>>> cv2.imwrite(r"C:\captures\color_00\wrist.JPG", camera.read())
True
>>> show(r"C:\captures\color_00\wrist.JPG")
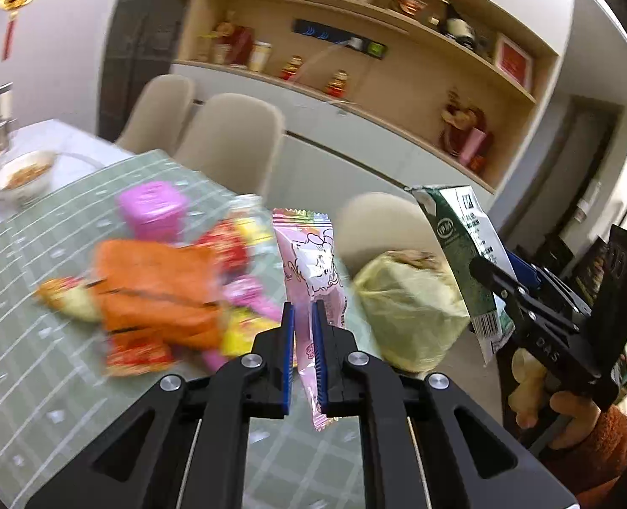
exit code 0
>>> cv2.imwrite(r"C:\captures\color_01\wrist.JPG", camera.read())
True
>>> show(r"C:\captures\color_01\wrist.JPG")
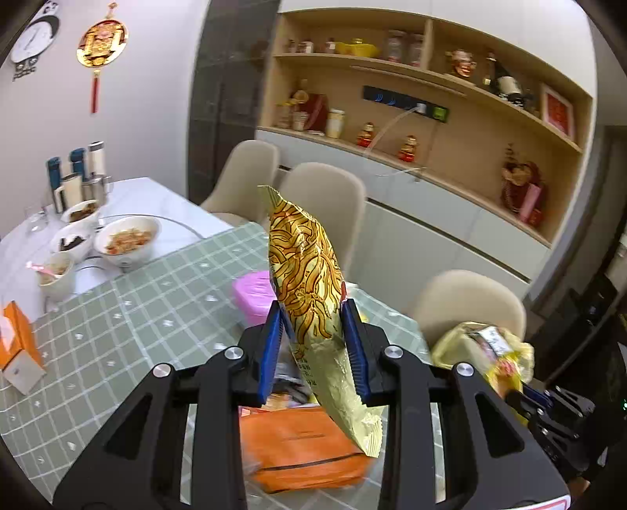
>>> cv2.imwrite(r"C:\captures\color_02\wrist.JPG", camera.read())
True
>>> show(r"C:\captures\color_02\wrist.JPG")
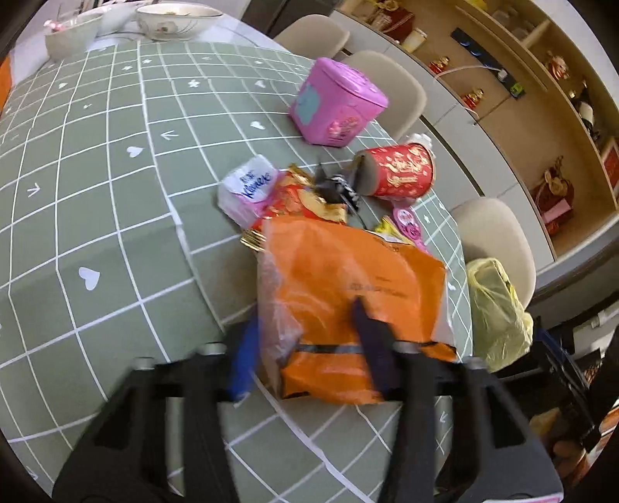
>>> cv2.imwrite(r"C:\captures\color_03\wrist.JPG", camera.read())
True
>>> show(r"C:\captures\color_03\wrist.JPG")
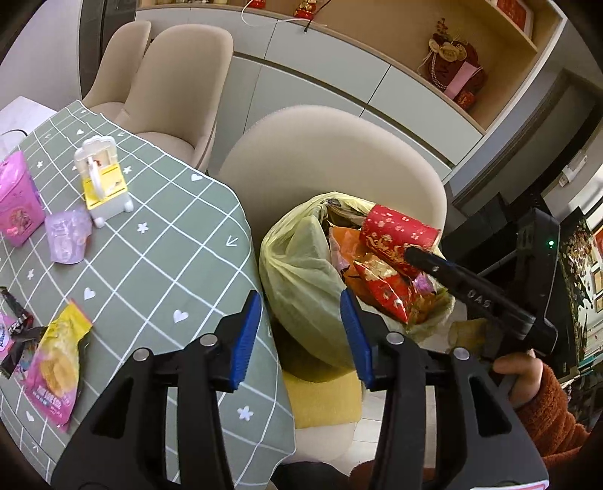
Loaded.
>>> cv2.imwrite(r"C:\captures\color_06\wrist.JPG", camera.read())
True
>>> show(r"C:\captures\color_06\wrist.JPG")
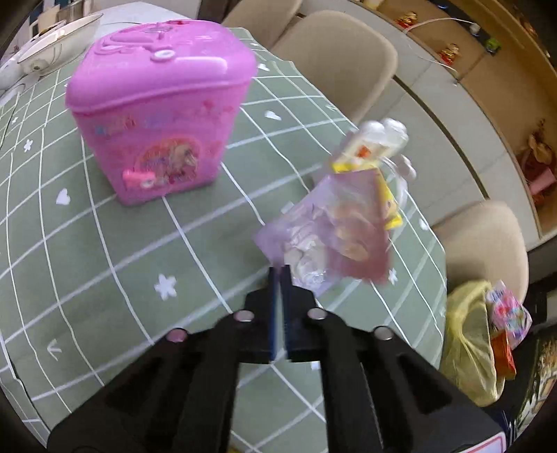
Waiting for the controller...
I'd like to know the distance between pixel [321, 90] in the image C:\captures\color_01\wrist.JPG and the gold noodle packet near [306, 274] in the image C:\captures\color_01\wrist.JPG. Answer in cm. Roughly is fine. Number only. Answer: 152
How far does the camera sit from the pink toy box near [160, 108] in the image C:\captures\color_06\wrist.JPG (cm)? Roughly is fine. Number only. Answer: 6
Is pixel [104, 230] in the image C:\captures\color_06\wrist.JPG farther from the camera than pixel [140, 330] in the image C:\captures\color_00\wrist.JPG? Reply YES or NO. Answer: NO
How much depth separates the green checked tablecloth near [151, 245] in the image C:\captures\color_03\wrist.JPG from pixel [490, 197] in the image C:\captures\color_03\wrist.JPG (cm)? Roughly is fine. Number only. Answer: 175
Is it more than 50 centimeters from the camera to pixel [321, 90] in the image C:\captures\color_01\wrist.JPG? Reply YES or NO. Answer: YES
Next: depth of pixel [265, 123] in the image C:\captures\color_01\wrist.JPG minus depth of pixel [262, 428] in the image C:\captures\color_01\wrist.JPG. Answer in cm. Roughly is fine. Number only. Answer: 106
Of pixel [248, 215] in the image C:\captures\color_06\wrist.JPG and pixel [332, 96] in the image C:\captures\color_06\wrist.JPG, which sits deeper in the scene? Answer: pixel [332, 96] in the image C:\captures\color_06\wrist.JPG
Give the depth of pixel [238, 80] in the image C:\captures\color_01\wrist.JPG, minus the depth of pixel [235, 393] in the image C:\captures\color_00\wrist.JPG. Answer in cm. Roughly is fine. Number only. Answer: 115
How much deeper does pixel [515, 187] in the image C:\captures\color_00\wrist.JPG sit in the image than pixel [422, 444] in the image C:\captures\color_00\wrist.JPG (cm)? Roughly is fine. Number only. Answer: 197
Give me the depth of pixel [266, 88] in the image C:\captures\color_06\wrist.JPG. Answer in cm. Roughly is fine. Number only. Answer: 21
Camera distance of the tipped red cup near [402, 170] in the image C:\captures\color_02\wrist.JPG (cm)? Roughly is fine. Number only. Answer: 23
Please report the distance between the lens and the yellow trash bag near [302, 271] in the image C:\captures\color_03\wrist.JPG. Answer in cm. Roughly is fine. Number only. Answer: 22
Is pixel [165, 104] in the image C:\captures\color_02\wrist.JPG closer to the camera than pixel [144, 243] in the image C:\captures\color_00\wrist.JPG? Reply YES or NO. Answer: YES
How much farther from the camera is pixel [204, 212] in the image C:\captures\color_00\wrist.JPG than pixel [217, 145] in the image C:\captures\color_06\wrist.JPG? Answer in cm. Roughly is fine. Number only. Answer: 34
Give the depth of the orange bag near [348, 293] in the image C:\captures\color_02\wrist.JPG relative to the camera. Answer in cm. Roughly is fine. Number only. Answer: 12
